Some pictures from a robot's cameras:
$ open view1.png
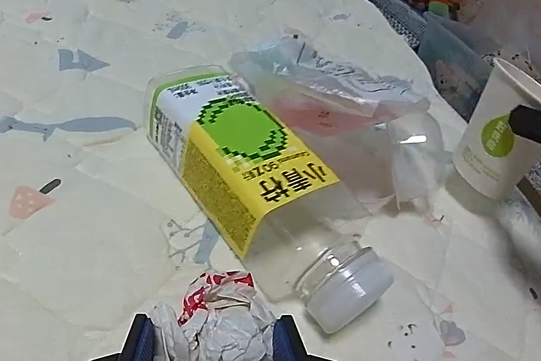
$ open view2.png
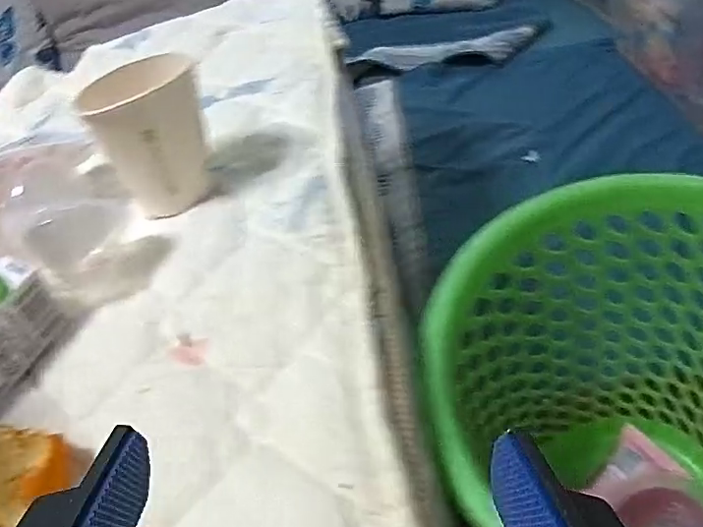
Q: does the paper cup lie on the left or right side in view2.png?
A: Left.
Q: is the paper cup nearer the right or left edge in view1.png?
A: Right.
